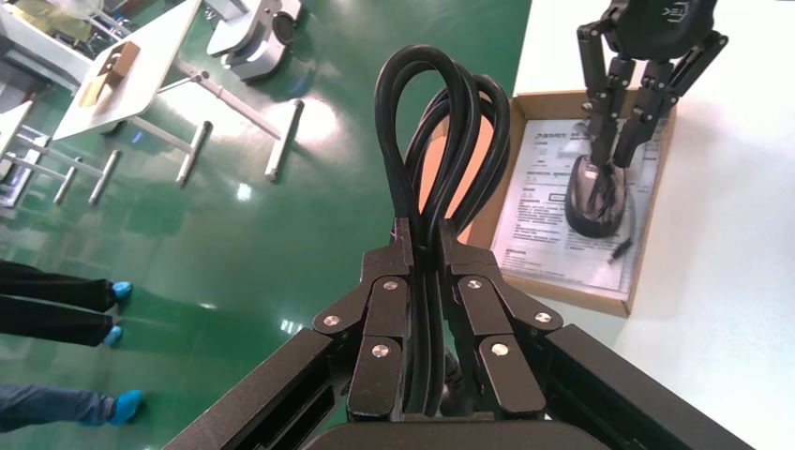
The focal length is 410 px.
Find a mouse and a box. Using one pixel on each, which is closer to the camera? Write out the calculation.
Mouse: pixel (597, 185), depth ≈ 41.4 cm
Box: pixel (545, 105), depth ≈ 51.5 cm
Depths: 41.4 < 51.5
Closer: mouse
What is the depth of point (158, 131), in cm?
250.2
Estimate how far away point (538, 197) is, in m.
0.507
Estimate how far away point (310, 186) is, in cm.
198.4
